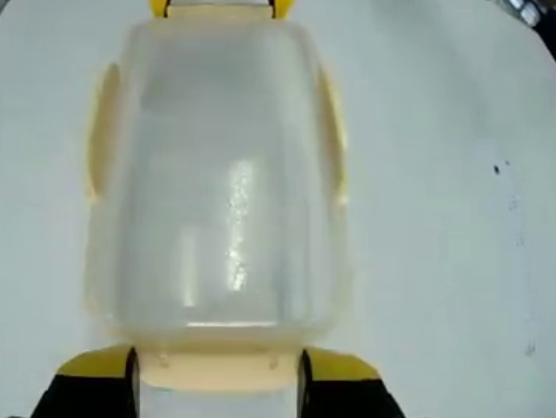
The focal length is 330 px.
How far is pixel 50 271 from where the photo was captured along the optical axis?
0.581 feet

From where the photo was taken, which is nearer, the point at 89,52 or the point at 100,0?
the point at 89,52

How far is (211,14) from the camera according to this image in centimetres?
16.3

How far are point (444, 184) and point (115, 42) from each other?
1.107 feet

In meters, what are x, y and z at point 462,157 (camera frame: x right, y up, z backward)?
(0.200, 0.053, -0.311)

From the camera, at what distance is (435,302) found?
246 millimetres

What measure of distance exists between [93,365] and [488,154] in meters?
0.411

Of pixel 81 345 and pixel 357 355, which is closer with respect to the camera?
pixel 81 345

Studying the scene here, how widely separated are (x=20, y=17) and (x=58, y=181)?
0.235 metres

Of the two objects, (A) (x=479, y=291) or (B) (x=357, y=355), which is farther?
(A) (x=479, y=291)

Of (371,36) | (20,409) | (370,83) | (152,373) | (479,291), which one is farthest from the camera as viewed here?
(371,36)

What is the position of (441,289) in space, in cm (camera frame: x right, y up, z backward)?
(14.3, -6.7, -25.1)

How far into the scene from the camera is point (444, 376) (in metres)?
0.228

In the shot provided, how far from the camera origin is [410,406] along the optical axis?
21.2cm

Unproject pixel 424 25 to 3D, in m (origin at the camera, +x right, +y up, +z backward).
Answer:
(0.228, 0.260, -0.394)

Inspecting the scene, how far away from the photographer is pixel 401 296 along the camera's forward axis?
0.239m

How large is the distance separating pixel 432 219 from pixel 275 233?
161 mm

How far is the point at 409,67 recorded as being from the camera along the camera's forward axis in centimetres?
33.8

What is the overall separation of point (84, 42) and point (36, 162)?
133mm

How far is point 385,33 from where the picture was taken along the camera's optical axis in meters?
0.353

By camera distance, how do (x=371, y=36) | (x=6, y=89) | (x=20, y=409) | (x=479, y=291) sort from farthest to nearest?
(x=371, y=36) > (x=479, y=291) > (x=6, y=89) > (x=20, y=409)

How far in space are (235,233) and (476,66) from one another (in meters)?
0.455

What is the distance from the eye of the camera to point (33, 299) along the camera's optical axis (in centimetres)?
16.8
